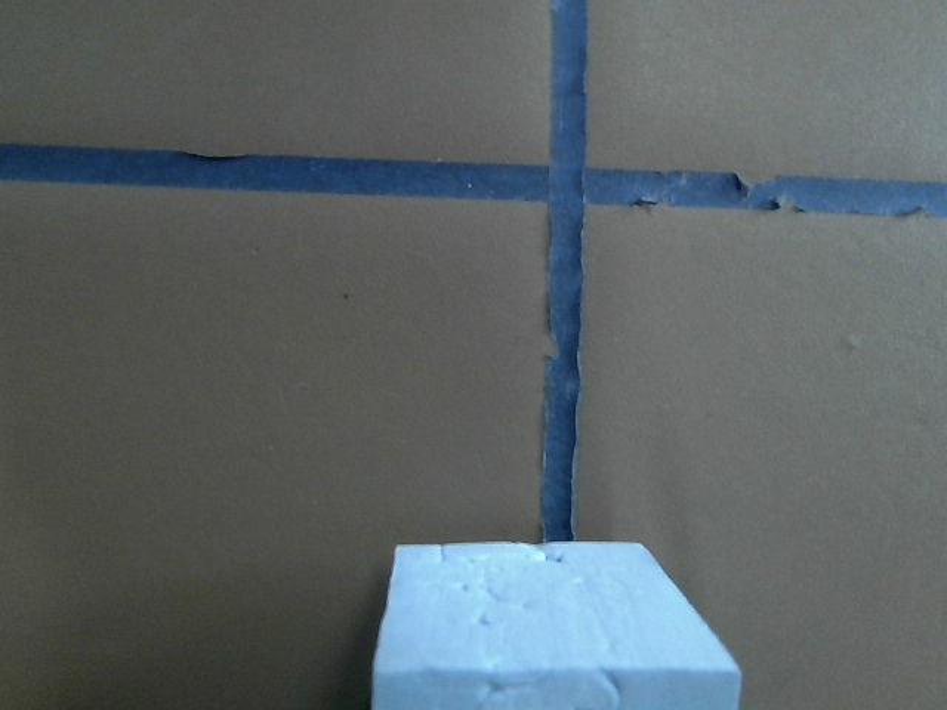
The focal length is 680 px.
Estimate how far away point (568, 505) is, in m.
0.182
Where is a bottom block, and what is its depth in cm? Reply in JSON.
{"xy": [491, 624], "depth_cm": 12.6}
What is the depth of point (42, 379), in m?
0.178
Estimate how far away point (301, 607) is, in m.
0.179
